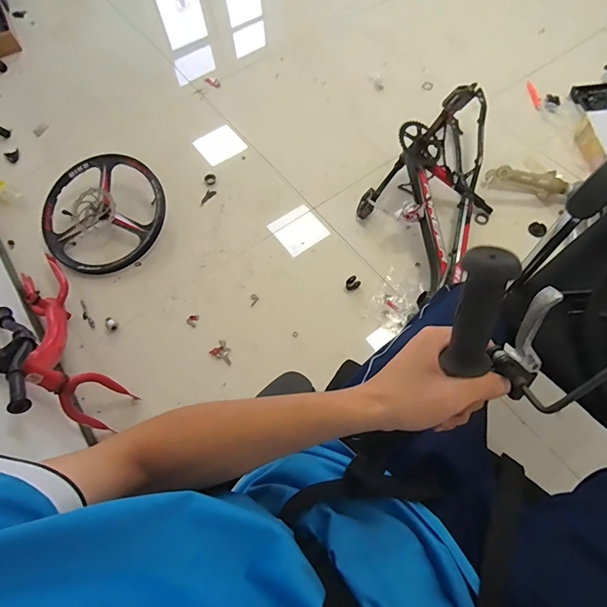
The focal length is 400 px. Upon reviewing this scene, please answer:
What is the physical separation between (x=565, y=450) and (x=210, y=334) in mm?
974

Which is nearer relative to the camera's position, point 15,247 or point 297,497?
point 297,497

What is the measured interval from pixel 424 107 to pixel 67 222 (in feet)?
4.591

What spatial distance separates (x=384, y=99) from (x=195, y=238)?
0.954 m

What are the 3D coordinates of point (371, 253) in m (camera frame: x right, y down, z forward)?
(0.219, -0.160, 1.290)

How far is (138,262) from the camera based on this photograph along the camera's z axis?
1.307 meters

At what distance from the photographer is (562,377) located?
2.371 ft

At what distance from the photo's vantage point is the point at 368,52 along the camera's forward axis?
5.724ft

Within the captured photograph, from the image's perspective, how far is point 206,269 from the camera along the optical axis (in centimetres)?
129.3

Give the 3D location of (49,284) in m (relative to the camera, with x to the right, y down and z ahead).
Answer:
(-0.848, -0.064, 1.331)

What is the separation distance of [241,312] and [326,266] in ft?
0.997

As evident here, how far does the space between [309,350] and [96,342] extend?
2.087ft

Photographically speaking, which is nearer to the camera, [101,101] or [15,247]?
[15,247]

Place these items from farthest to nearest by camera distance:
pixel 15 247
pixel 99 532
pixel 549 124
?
pixel 549 124, pixel 15 247, pixel 99 532

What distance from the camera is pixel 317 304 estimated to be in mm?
1217

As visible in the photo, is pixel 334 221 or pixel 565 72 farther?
pixel 565 72

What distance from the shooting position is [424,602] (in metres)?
0.363

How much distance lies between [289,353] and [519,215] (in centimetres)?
90.9

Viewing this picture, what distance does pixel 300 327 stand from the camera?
1190 millimetres

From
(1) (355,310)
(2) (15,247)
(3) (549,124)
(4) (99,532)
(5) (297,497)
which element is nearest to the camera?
(4) (99,532)

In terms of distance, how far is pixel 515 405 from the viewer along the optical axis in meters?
1.022

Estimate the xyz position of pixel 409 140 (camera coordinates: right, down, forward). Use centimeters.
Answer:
(33.9, -51.9, 127.4)

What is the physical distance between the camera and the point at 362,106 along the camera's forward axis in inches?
63.49
